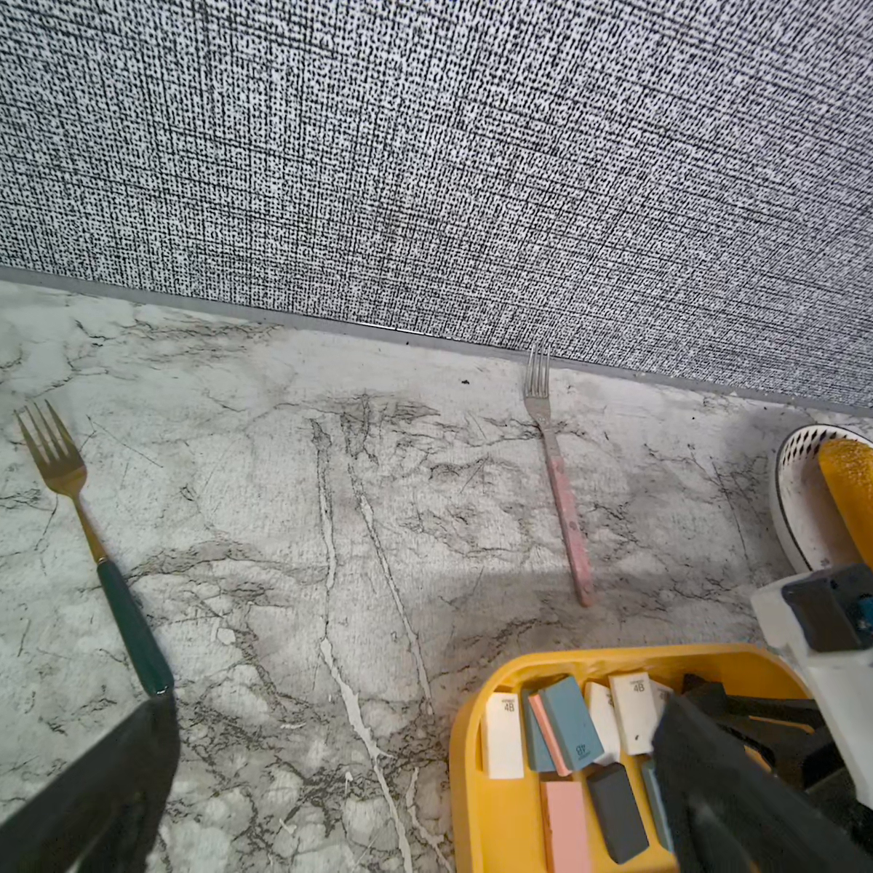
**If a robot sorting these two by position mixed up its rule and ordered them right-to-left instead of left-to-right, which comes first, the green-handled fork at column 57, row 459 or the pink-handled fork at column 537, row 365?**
The pink-handled fork

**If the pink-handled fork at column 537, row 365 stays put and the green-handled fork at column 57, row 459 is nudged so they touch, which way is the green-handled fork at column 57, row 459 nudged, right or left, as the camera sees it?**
Right

